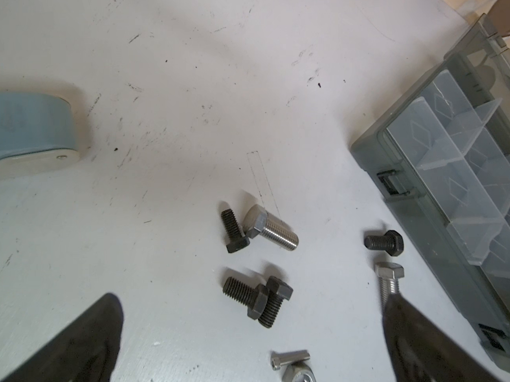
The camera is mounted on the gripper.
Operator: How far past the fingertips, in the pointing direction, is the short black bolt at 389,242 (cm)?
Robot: 13.9 cm along the approach axis.
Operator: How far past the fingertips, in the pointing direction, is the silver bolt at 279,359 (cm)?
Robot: 6.4 cm along the approach axis.
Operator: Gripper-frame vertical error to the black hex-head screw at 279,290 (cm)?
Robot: Move the gripper 9.5 cm down.
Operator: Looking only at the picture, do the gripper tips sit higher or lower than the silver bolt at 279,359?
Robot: In the picture, the gripper tips appear higher than the silver bolt at 279,359.
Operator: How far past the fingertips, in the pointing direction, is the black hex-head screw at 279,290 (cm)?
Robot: 8.4 cm along the approach axis.
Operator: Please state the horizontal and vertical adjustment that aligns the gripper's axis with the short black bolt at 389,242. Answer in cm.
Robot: Move 13.9 cm to the right and 10.2 cm down.
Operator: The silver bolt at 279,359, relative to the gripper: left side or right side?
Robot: Right.
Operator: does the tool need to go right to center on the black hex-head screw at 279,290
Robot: yes
